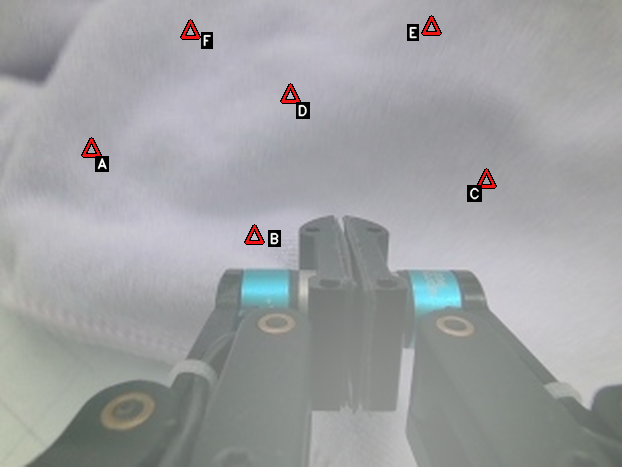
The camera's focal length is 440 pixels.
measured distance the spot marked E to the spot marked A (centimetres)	12
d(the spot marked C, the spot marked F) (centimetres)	11
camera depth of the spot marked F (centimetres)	15
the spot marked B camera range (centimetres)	11
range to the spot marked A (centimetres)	12
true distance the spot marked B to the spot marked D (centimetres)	5
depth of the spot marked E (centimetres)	15
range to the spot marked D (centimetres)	13
